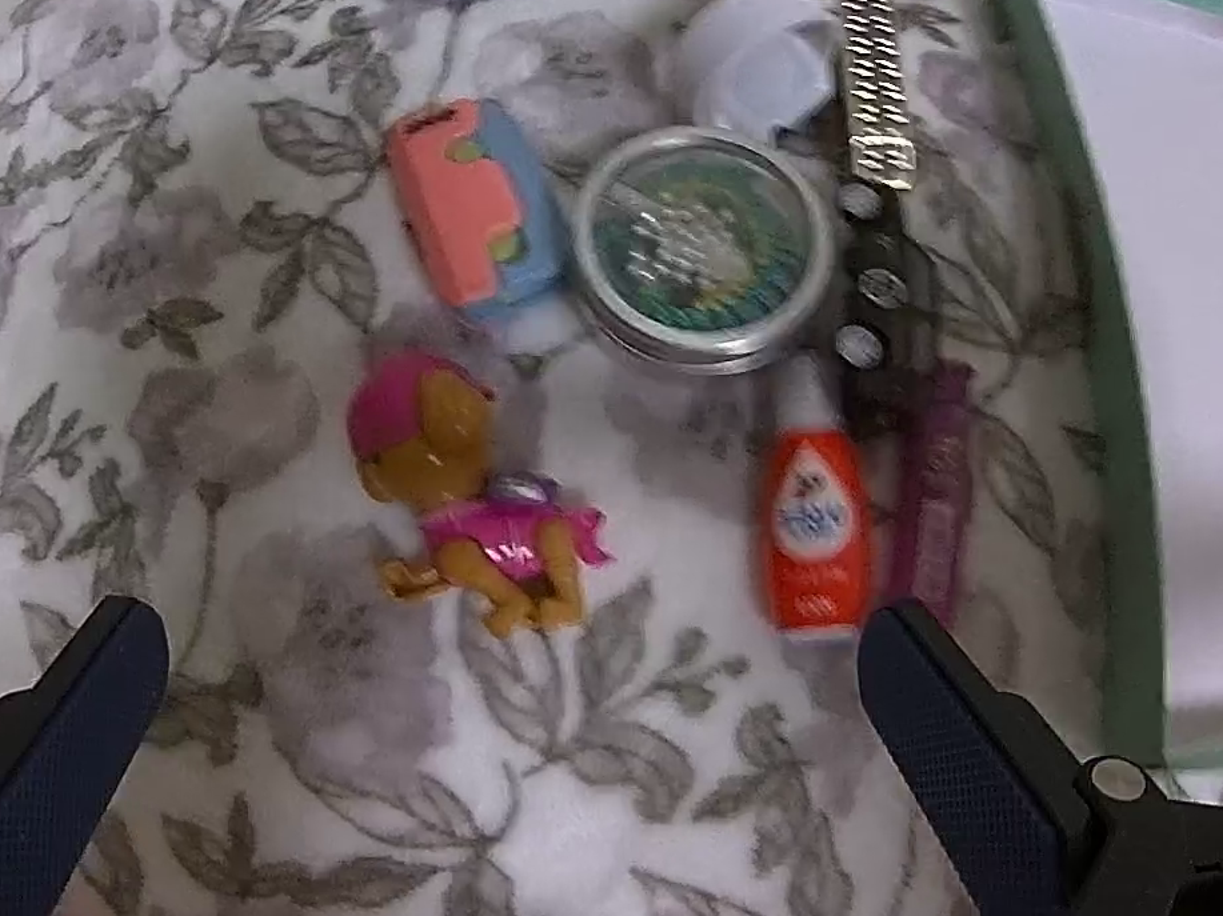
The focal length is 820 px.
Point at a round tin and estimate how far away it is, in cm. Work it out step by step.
Position in the image: (699, 240)
Endpoints: (572, 218), (829, 282)
Apparent size = √((829 - 572)² + (282 - 218)²) = 265 px
Real size ≈ 6.9 cm
Distance from the camera = focal length × real size / apparent size = 820 × 6.9 / 265 = 21.4 cm
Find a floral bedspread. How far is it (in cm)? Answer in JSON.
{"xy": [26, 276], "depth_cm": 27.5}
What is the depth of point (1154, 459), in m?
0.164
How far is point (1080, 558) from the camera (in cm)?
18.9
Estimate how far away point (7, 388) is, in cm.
25.8
